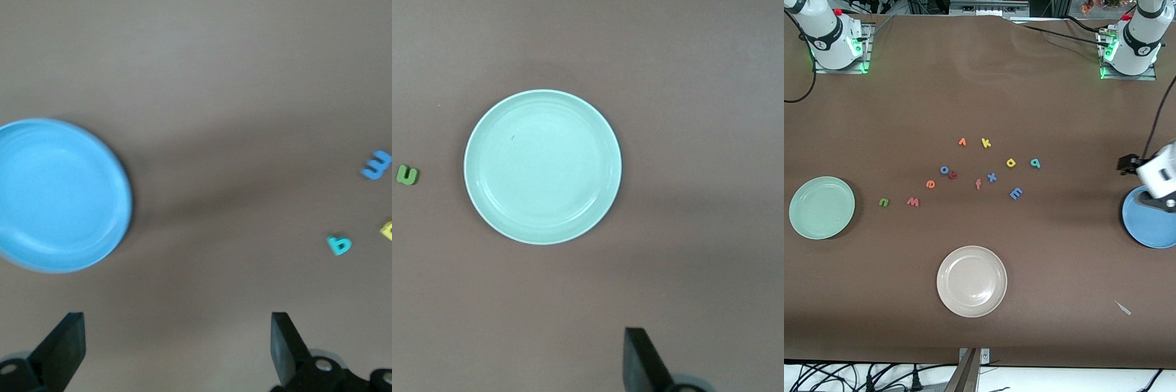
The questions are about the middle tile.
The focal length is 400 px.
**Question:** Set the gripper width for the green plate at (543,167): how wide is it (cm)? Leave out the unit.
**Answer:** 20.0

